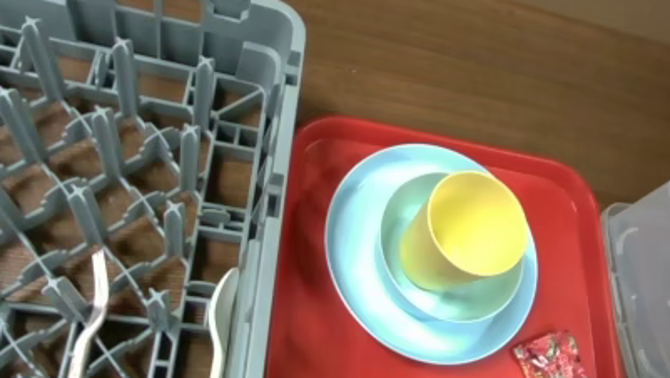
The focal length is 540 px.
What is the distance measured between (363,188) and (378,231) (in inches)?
1.79

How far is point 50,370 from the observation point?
1.116 feet

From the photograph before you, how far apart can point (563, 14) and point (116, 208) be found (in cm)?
53.2

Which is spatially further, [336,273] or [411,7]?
[411,7]

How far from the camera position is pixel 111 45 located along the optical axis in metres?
0.445

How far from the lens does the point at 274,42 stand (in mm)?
417

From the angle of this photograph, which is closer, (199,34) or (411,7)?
(199,34)

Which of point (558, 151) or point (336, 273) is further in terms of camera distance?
point (558, 151)

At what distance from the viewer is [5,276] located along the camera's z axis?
1.177 ft

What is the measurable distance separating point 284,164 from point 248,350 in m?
0.115

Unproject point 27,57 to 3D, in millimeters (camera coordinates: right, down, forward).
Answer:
(-227, -97, 417)

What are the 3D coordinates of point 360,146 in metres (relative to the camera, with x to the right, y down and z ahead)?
(0.023, -0.037, 0.479)

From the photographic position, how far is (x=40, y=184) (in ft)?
1.278

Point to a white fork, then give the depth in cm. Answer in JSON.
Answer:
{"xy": [79, 360], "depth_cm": 33.5}

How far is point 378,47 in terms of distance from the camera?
539 mm

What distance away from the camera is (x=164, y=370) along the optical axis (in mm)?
354

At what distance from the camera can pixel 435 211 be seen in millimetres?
363

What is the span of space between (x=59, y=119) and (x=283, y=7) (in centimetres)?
18.6
